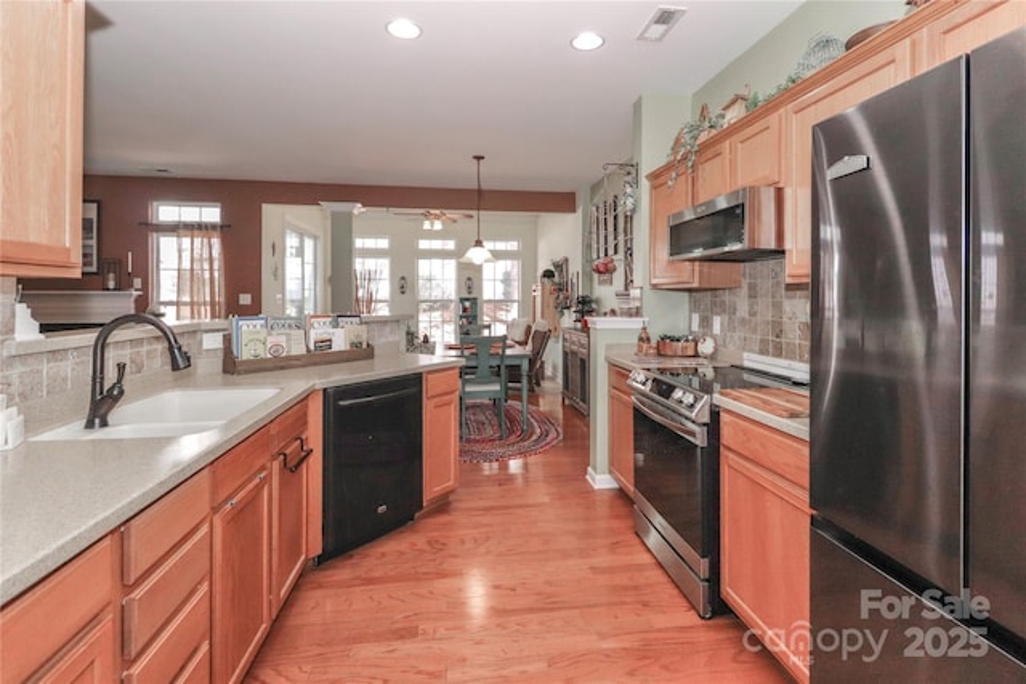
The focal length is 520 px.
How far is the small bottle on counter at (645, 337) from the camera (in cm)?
328.5
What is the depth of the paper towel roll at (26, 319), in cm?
156.4
